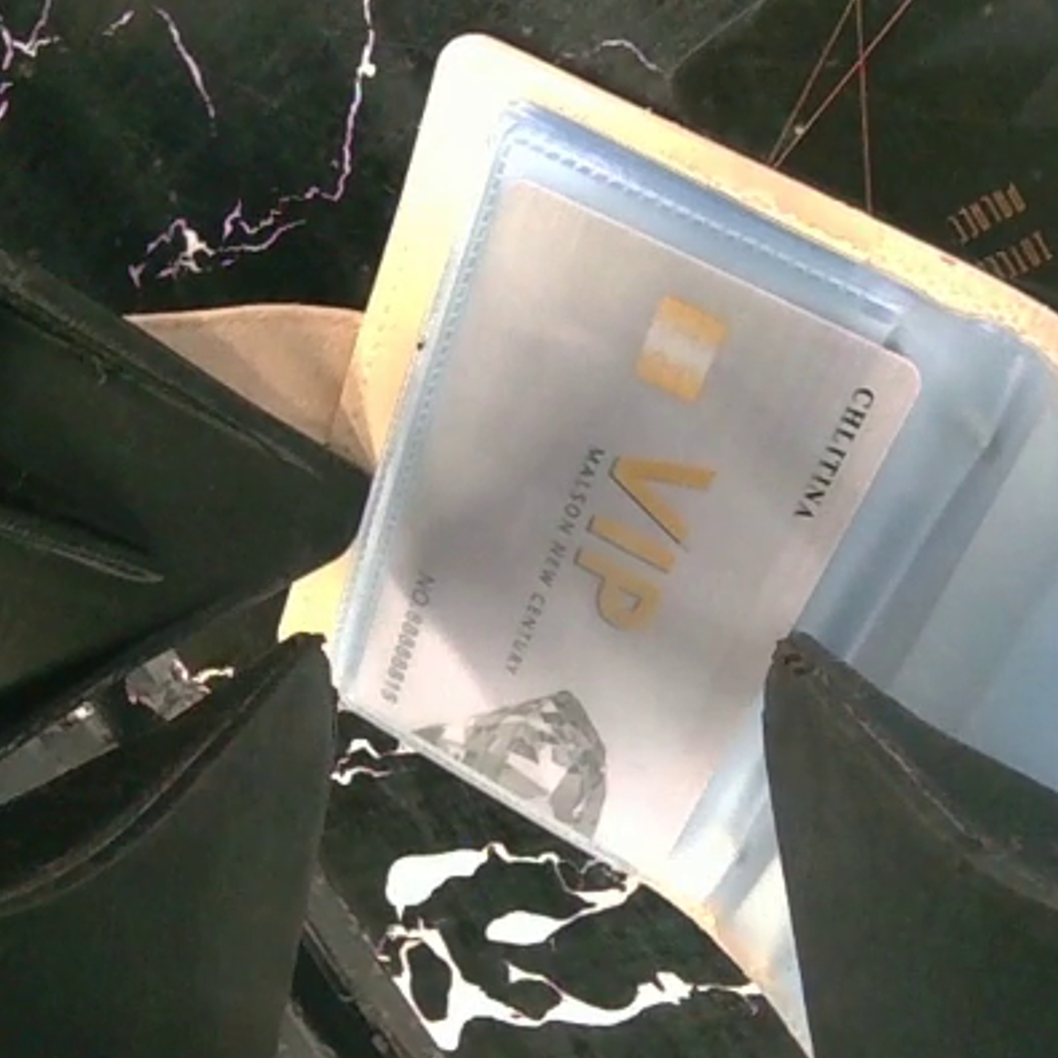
open gripper how much for the silver-white credit card, in cm? Answer: 6.0
Give the depth of the silver-white credit card relative to the camera. (in cm) Answer: 14.8
